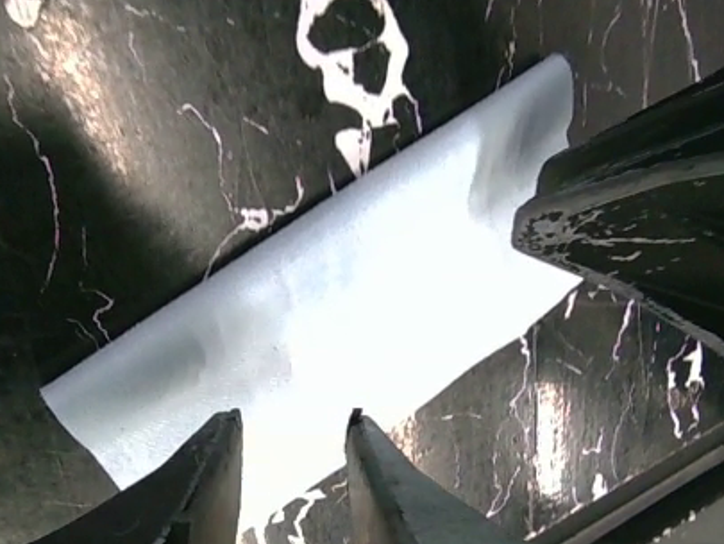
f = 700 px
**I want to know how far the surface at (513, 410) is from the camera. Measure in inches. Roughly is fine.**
The camera is 9 in from the surface at (513, 410).

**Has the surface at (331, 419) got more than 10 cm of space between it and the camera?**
yep

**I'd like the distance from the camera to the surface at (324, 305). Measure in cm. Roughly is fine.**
Close to 16 cm.

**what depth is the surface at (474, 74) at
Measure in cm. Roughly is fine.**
About 17 cm from the camera.

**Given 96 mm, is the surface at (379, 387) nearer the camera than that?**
nope

